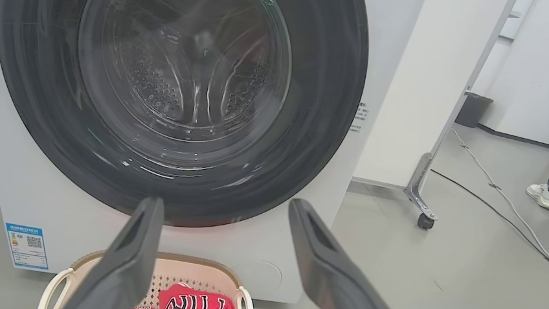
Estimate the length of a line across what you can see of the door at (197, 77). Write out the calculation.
Actual span: about 43.8 cm
Endpoints: (4, 77), (364, 77)
Span in pixels = 364 - 4 = 360 px
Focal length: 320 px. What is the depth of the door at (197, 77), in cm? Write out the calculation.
Depth = focal length * actual span / span in pixels = 320 * 43.8 / 360 = 38.9 cm
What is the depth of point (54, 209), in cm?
49.9
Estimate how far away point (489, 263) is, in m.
0.86
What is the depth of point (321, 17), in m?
0.36
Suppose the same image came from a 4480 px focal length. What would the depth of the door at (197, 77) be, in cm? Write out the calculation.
Depth = focal length * actual span / span in pixels = 4480 * 43.8 / 360 = 545.1 cm
